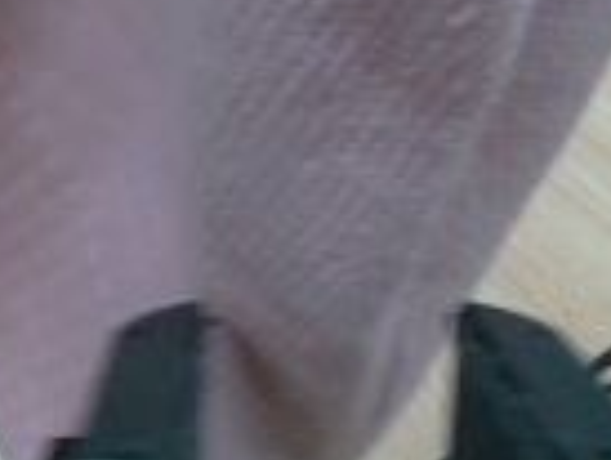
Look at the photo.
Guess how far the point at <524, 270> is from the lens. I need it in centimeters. 39.9
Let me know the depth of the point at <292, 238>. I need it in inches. 3.8
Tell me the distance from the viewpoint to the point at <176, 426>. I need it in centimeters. 7.8
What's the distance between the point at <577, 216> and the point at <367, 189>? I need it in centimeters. 34.7
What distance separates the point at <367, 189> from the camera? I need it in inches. 3.6
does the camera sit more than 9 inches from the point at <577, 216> yep
